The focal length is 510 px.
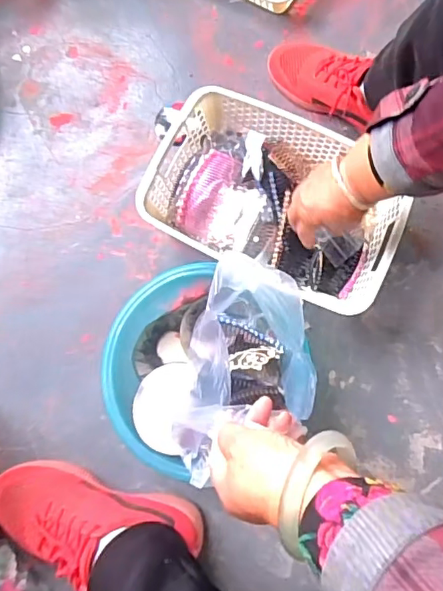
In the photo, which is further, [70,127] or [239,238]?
[70,127]

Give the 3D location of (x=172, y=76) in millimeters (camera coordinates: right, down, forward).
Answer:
(-73, -325, 714)

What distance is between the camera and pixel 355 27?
2.265 feet

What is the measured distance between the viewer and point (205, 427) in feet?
1.458

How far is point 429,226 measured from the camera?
656 millimetres

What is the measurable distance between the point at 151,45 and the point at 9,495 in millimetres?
607

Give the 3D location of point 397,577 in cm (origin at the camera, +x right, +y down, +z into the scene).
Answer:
(8.8, 13.5, 27.8)

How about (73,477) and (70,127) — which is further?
(70,127)

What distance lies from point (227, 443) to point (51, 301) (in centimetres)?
39.2

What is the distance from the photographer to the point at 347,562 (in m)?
0.291

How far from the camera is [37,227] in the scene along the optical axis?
2.333 ft

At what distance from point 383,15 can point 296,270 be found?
41.0cm

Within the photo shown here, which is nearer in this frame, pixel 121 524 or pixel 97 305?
pixel 121 524

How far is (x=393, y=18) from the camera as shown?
68.8cm

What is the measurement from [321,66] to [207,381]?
1.385 feet

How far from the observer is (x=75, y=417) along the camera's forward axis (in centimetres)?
67.7

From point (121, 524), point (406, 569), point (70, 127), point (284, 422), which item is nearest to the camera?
point (406, 569)

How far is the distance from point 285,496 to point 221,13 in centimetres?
66.4

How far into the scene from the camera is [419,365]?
0.648 metres

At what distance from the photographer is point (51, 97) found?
730 mm

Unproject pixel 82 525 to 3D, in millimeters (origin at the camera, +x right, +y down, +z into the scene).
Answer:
(-135, 219, 573)

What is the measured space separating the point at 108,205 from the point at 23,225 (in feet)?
0.394

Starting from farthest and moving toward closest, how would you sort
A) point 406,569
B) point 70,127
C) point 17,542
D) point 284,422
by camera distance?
1. point 70,127
2. point 17,542
3. point 284,422
4. point 406,569
